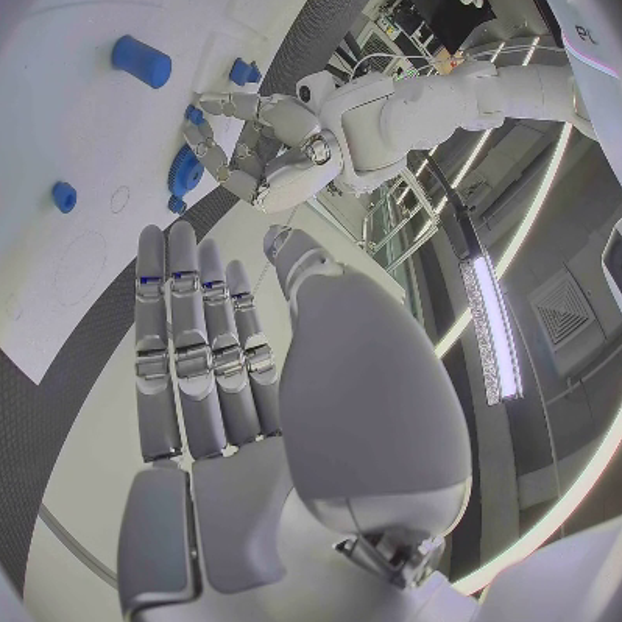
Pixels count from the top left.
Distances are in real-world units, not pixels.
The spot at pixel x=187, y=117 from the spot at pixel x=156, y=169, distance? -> 2.2 in.
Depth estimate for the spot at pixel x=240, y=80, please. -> 6.3 in.
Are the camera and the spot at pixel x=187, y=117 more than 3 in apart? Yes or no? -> Yes.
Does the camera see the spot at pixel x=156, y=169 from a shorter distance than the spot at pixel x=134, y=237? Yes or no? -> Yes.
